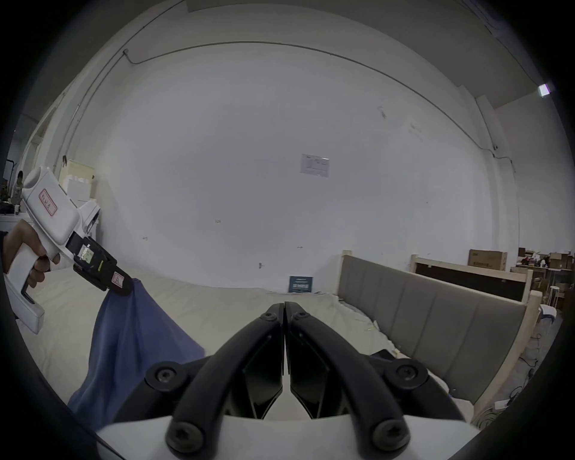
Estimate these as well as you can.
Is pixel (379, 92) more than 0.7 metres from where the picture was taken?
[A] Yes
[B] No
A
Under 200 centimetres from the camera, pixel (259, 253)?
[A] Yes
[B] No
A
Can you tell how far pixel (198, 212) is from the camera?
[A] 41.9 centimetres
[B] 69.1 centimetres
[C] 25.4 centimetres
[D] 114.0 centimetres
D
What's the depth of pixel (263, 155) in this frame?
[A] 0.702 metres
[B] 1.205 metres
B
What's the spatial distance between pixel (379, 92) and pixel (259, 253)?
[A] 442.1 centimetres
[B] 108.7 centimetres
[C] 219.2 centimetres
C
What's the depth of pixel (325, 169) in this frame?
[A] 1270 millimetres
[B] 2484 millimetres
A
